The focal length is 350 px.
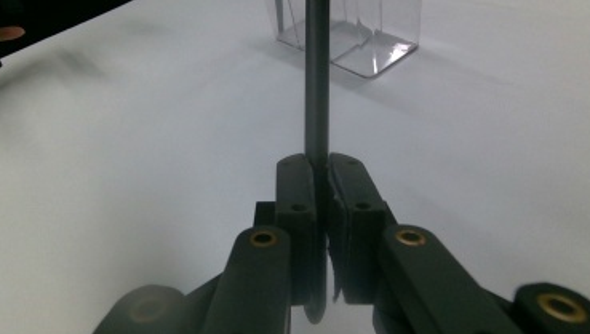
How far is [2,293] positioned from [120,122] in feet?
0.493

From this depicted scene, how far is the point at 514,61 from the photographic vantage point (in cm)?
23.3

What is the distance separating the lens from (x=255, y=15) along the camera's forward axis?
1.255 feet

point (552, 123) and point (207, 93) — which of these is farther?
point (207, 93)

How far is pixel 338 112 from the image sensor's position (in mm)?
238

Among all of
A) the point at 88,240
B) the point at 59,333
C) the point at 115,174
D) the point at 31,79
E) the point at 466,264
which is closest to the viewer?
the point at 466,264

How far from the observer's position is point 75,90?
357 millimetres

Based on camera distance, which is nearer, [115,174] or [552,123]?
[552,123]

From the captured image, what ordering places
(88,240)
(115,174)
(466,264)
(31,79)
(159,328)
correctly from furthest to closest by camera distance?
(31,79) > (115,174) > (88,240) > (466,264) > (159,328)

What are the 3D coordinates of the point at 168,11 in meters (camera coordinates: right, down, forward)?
(-0.169, -0.208, 0.456)

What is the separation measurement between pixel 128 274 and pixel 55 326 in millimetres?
42

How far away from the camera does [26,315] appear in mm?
183

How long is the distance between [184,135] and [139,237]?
88mm

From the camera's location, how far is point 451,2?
303 mm

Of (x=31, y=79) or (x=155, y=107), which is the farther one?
(x=31, y=79)

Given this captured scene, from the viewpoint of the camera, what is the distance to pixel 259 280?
0.056 m

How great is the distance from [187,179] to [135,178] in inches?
1.71

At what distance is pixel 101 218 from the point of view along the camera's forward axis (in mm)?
220

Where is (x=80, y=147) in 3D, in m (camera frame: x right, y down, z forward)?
(-0.178, -0.016, 0.282)

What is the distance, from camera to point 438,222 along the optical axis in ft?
0.544

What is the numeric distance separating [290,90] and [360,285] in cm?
21.1

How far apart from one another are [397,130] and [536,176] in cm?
7.5

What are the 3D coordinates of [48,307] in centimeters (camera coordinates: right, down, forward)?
(-13.2, 7.6, 18.3)
